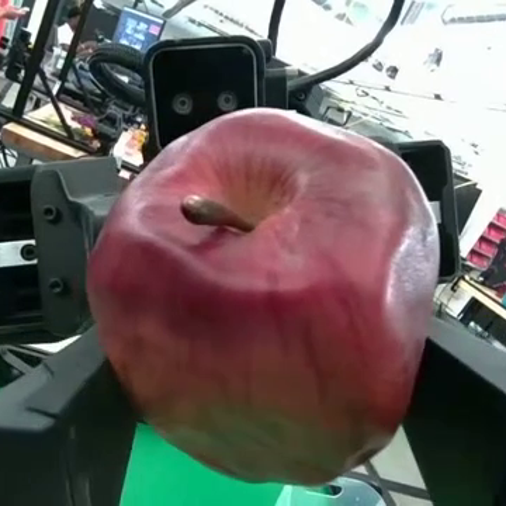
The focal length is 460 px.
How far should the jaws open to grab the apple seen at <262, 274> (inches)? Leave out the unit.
2.3

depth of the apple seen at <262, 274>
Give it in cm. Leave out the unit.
7.0

